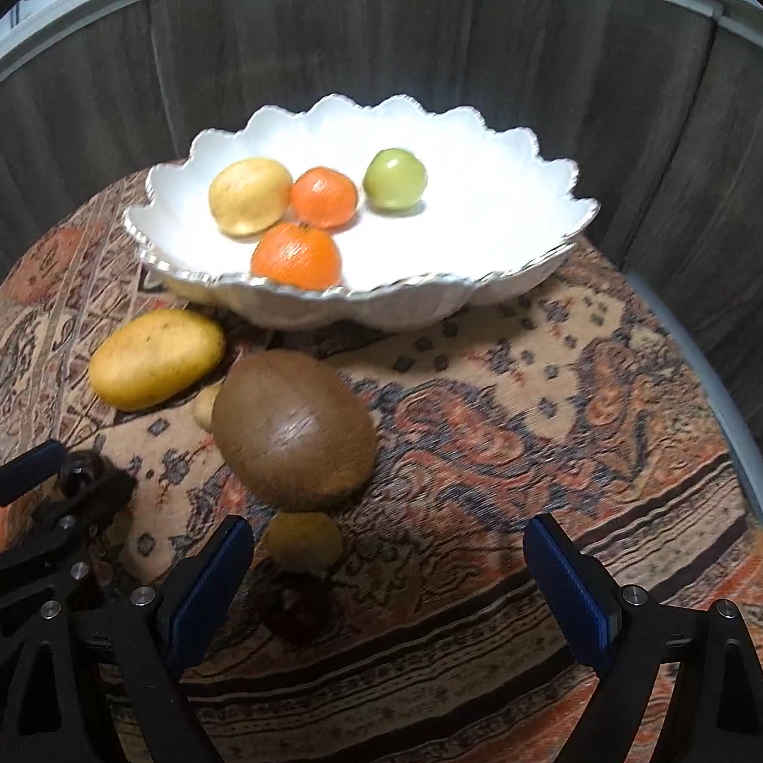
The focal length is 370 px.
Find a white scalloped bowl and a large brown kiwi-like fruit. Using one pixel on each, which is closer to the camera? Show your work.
White scalloped bowl: at (497, 218), depth ~ 22.4 cm
Large brown kiwi-like fruit: at (290, 427), depth ~ 11.0 cm
Comparison: 11.0 < 22.4
Closer: large brown kiwi-like fruit
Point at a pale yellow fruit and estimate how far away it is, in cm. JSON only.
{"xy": [250, 193], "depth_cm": 18.9}
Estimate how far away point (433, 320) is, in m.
0.145
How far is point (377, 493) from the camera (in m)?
0.150
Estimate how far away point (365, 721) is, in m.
0.103
